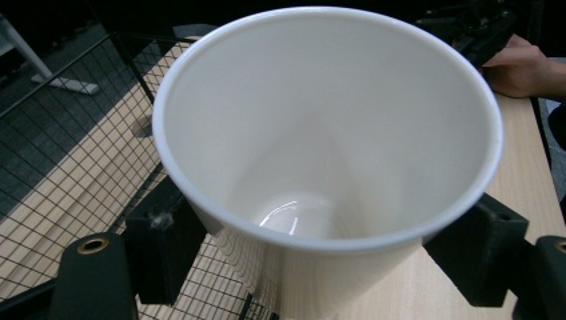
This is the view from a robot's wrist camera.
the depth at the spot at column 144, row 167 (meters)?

The spot at column 144, row 167 is at a depth of 0.378 meters.

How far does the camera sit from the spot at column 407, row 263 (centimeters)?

From the viewpoint of this photo, the spot at column 407, row 263 is 27.6 centimeters away.

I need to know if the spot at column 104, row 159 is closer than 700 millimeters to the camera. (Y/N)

Y.

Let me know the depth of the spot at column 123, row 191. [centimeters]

In this image, the depth of the spot at column 123, row 191 is roughly 35.3 centimeters.

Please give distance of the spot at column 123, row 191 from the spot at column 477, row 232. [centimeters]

The 3D distance between the spot at column 123, row 191 and the spot at column 477, row 232 comes to 37.4 centimeters.

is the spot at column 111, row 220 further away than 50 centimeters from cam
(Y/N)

N.

